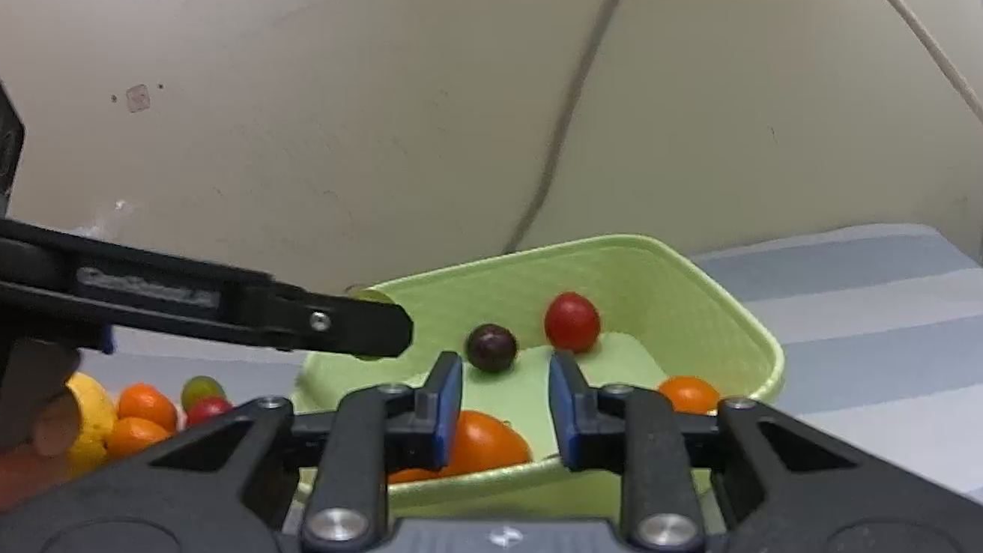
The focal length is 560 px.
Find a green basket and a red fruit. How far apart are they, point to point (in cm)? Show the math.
Green basket: pixel (667, 318), depth ~ 24.3 cm
Red fruit: pixel (572, 318), depth ~ 26.4 cm
Offset in the image plane ~ 4.1 cm
Depth offset = 26.4 - 24.3 = 2.1 cm
Total distance = sqrt(offset in the image plane**2 + depth offset**2) = sqrt(4.1**2 + 2.1**2) = 4.6 cm
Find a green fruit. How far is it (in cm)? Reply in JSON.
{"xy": [201, 386], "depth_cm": 26.0}
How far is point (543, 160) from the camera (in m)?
0.385
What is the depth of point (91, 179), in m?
0.482
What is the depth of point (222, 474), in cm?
6.3
